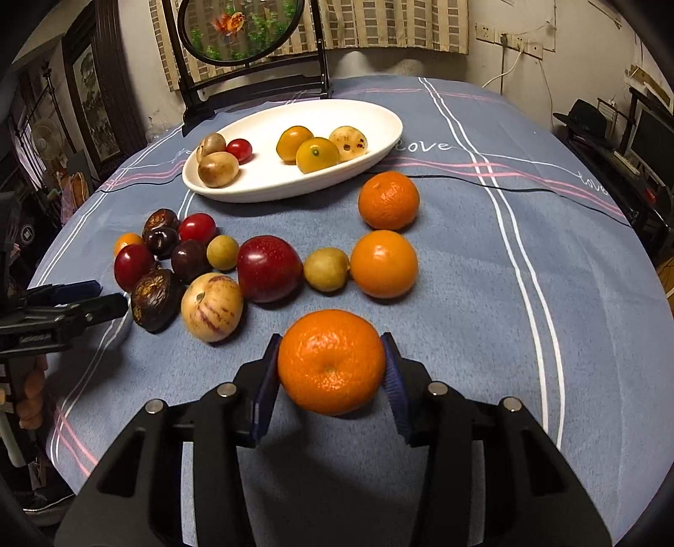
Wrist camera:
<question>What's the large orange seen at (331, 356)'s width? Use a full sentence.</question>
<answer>The large orange seen at (331, 356) is approximately 4.2 centimetres in width.</answer>
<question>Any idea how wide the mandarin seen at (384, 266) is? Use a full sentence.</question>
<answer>The true width of the mandarin seen at (384, 266) is 3.6 centimetres.</answer>
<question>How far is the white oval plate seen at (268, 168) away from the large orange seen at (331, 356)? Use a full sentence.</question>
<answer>Taking depth into account, the white oval plate seen at (268, 168) and the large orange seen at (331, 356) are 23.4 centimetres apart.</answer>
